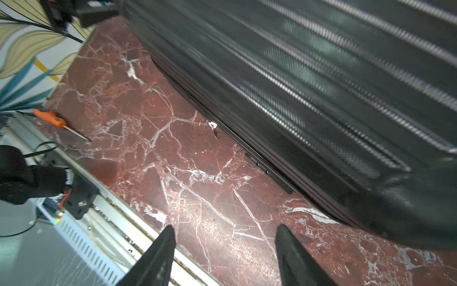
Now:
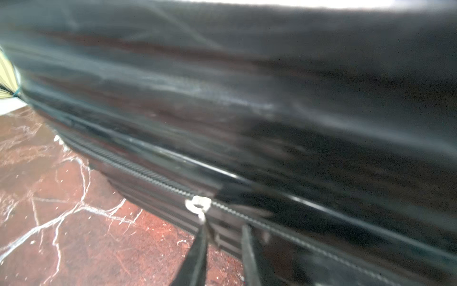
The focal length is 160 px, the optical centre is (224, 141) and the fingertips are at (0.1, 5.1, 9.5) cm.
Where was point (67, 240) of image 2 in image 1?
[177, 134]
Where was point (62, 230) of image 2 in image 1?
[172, 131]
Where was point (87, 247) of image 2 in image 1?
[188, 137]
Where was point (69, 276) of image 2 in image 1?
[187, 148]
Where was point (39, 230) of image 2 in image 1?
[161, 131]
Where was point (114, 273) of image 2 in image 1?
[206, 145]
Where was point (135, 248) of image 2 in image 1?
[211, 135]
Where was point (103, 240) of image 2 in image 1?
[194, 133]
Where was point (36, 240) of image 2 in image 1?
[163, 136]
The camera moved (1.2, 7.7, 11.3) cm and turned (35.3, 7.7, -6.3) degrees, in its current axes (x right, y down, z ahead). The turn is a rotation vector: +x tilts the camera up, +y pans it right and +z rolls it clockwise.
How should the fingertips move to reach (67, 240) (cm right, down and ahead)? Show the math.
Match in image 1: (177, 134)
Lens distortion: small
Without the rotation = (177, 134) rotated by (-35.3, -7.7, 6.3) degrees = (136, 238)
Disparity in x = 136 − 67 = 69 px
Pixels from centre = 136 − 224 = -88 px
Depth = (focal length × move right − pixels from centre × move ahead) / disparity = (160 × 1.2 − (-88) × 11.3) / 69 = (192 − (-994.4)) / 69 = 1186.4 / 69 = 17.2 cm
Right of the camera ≈ -17.0 cm
Down from the camera ≈ 9.9 cm
From the fingertips = (right, down, depth) − fingertips = (-17.0, 9.9, 17.2) − (0.1, 5.1, 9.5) = (-17.1, 4.8, 7.7) cm
Between the fingers? no
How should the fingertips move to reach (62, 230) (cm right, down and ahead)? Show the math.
Match in image 1: (172, 131)
Lens distortion: small
Without the rotation = (172, 131) rotated by (-35.3, -7.7, 6.3) degrees = (131, 234)
Disparity in x = 131 − 62 = 69 px
Pixels from centre = 131 − 224 = -93 px
Depth = (focal length × move right − pixels from centre × move ahead) / disparity = (160 × 1.2 − (-93) × 11.3) / 69 = (192 − (-1050.9)) / 69 = 1242.9 / 69 = 18.0 cm
Right of the camera ≈ -18.3 cm
Down from the camera ≈ 9.4 cm
From the fingertips = (right, down, depth) − fingertips = (-18.3, 9.4, 18.0) − (0.1, 5.1, 9.5) = (-18.4, 4.3, 8.5) cm
Between the fingers? no
